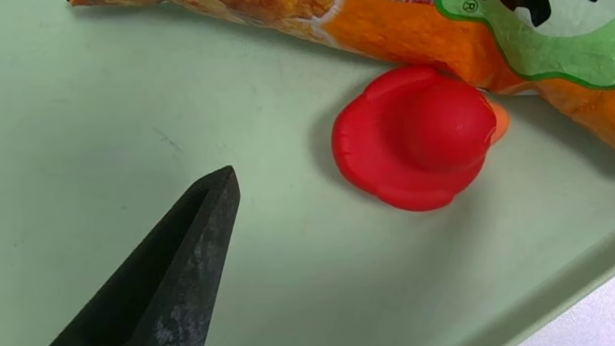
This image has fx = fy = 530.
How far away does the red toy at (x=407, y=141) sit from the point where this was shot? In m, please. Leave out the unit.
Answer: 0.152
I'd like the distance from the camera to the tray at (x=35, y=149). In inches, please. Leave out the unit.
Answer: 7.8
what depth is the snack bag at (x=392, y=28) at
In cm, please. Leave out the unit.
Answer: 15.2
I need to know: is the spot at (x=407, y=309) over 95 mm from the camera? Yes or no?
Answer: yes
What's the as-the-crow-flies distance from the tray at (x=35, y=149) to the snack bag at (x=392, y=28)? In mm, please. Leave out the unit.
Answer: 131
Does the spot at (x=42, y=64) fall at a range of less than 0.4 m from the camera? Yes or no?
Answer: yes
